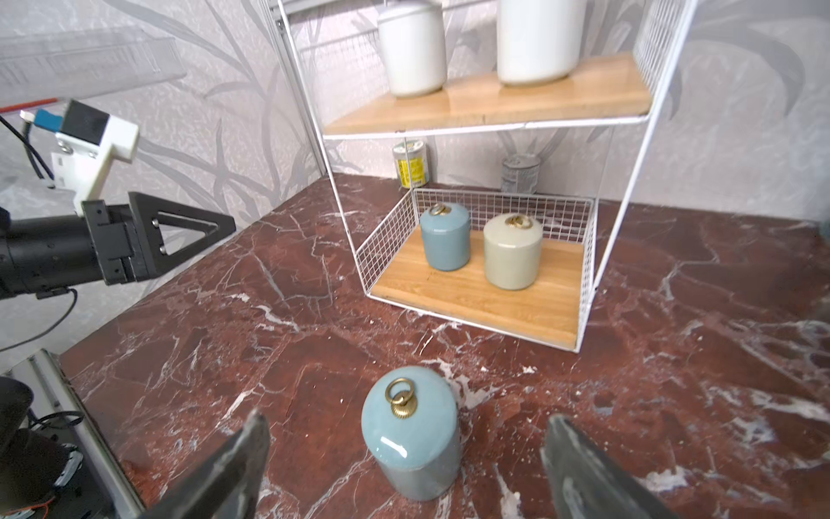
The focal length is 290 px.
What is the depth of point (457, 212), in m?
0.433
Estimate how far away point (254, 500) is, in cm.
8.4
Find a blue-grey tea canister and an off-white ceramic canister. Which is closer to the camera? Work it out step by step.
Blue-grey tea canister: pixel (410, 411), depth ≈ 23.0 cm
Off-white ceramic canister: pixel (410, 22), depth ≈ 31.2 cm
Comparison: 23.0 < 31.2
Closer to the camera: blue-grey tea canister
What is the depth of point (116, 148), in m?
0.263
